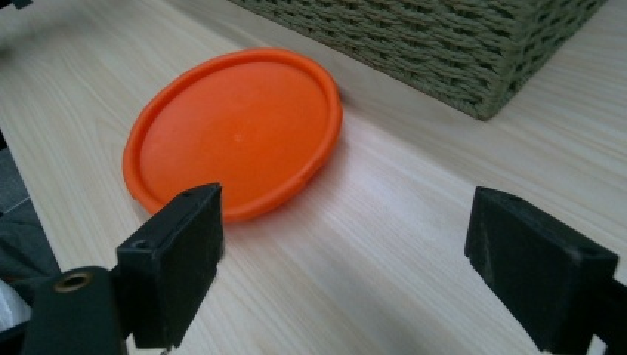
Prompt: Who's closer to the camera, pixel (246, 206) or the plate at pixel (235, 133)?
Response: Pixel (246, 206)

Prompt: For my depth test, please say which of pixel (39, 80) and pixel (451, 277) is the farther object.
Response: Pixel (39, 80)

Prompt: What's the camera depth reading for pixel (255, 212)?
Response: 17.5 cm

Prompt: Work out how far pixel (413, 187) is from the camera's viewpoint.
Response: 18.6 cm

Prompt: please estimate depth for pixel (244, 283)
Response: 17.4 cm

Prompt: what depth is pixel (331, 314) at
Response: 15.7 cm

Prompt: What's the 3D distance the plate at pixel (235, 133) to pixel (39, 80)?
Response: 26.3 cm

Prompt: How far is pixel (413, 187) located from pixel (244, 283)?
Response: 10.9 cm

